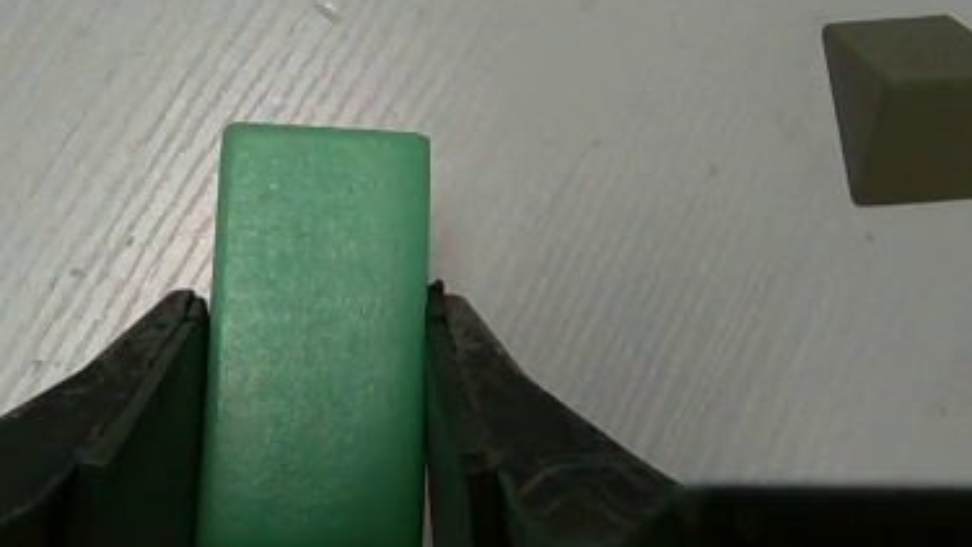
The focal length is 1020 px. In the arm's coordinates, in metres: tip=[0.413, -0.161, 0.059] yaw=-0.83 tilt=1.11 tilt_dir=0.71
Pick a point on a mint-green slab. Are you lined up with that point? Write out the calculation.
Mint-green slab: at (317, 338)
Where the gripper would land if lowered straight down: (317, 318)
Gap right in the image ≈ 0.001 m
Gap up in the image ≈ -0.004 m
Image right, in the arm's axes = (cos(yaw), sin(yaw)) = (cos(-0.83), sin(-0.83)) = (0.675, -0.738)
Image up, in the arm's axes = (-sin(yaw), cos(yaw)) = (0.738, 0.675)
Move = gap right * image right + gap up * image up = 0.001 * (0.675, -0.738) + (-0.004) * (0.738, 0.675) = (-0.002, -0.003) m
Target = tip + move = (0.413, -0.161) + (-0.002, -0.003) = (0.411, -0.164) m
Length of the move = sqrt((-0.002)^2 + (-0.003)^2) = 0.004 m
Lined up (within 0.02 m)? 0.004 < 0.02, so yes
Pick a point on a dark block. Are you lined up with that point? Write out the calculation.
Dark block: at (921, 107)
Where the gripper would land if lowered straight down: (317, 318)
Gap right in the image ≈ 0.117 m
Gap up in the image ≈ 0.045 m
Image right, in the arm's axes = (cos(yaw), sin(yaw)) = (cos(-0.83), sin(-0.83)) = (0.675, -0.738)
Image up, in the arm's axes = (-sin(yaw), cos(yaw)) = (0.738, 0.675)
Move = gap right * image right + gap up * image up = 0.117 * (0.675, -0.738) + 0.045 * (0.738, 0.675) = (0.112, -0.056) m
Target = tip + move = (0.413, -0.161) + (0.112, -0.056) = (0.525, -0.217) m
Length of the move = sqrt(0.112^2 + (-0.056)^2) = 0.125 m
Lined up (within 0.02 m)? 0.125 >= 0.02, so no
